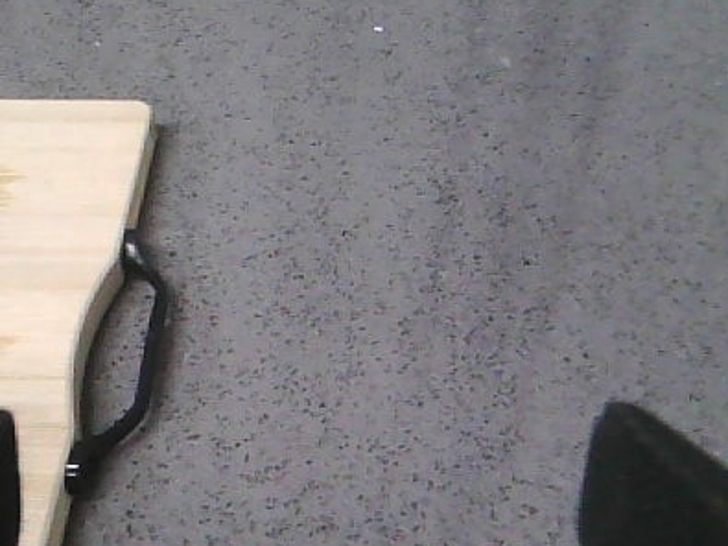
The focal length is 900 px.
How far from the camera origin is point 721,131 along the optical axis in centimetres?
43.2

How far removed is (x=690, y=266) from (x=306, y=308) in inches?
6.14

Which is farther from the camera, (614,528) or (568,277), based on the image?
(568,277)

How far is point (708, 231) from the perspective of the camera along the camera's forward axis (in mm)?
388

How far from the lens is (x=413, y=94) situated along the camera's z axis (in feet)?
1.470

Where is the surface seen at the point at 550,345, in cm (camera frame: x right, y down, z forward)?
(7.0, 2.7, 34.5)

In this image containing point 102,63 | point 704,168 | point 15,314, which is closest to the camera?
point 15,314

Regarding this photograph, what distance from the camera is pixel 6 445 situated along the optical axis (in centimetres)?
10.9

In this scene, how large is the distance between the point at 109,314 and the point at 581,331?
0.182 metres

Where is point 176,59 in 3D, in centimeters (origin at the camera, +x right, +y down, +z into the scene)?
(-9.9, -11.2, 46.4)

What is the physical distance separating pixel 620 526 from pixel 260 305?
254mm

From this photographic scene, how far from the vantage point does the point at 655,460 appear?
10.2 cm

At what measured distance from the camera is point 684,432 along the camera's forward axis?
0.322m

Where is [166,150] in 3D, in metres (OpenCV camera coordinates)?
(-0.092, -0.057, 0.416)

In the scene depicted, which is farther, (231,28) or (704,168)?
(231,28)

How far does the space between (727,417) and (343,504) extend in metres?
0.138

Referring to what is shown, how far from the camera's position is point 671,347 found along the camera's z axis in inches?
13.63

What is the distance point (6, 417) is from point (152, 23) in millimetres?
413

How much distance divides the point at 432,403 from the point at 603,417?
212mm

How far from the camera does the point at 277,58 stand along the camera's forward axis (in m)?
0.467

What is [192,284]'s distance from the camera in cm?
36.2

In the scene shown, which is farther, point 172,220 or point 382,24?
point 382,24

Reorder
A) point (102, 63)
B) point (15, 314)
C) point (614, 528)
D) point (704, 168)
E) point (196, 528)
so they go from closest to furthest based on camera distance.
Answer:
1. point (614, 528)
2. point (196, 528)
3. point (15, 314)
4. point (704, 168)
5. point (102, 63)
